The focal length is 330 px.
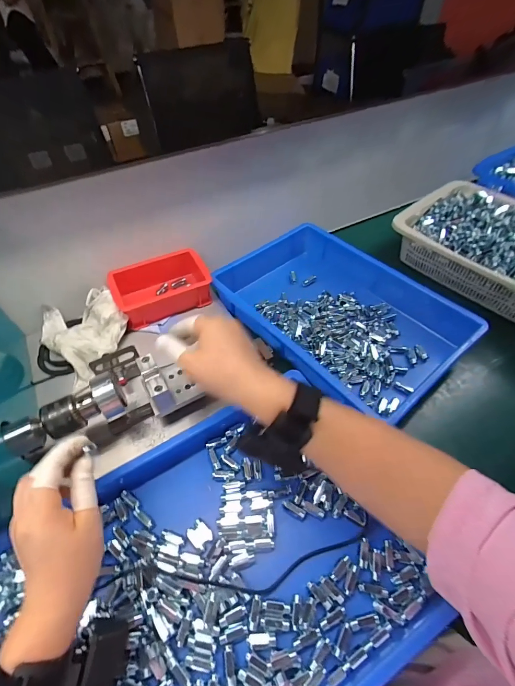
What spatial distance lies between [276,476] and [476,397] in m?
0.32

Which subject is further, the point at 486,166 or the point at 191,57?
the point at 191,57

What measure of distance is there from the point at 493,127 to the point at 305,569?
0.88 meters

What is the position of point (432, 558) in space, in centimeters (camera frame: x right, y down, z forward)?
(14.4, 17.7, 27.1)

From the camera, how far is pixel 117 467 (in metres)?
0.39

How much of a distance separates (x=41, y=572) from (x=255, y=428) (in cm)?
20.5

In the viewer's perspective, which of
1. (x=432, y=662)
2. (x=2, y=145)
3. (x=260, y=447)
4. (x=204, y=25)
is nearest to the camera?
(x=260, y=447)

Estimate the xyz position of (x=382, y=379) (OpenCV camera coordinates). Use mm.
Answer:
(182, 53, 477)

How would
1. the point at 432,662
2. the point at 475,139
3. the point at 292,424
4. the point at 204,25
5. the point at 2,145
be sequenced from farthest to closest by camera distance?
1. the point at 204,25
2. the point at 2,145
3. the point at 475,139
4. the point at 432,662
5. the point at 292,424

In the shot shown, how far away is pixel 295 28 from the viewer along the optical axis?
215.2 cm

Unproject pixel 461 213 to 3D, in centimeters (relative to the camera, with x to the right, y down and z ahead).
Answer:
(37.5, -23.8, 60.4)

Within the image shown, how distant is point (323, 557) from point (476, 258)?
50.0cm

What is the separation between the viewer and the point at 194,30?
6.105ft

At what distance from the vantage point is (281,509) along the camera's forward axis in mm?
380

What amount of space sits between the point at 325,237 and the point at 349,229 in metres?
0.17

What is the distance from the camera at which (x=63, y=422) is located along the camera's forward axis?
0.34 m

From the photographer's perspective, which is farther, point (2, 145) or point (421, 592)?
point (2, 145)

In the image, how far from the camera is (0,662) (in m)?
0.23

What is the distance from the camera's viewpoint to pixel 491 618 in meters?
0.23

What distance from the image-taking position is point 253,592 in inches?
12.96

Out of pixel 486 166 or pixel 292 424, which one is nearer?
pixel 292 424

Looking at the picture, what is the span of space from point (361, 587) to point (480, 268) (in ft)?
1.58

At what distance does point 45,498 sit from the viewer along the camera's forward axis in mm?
266
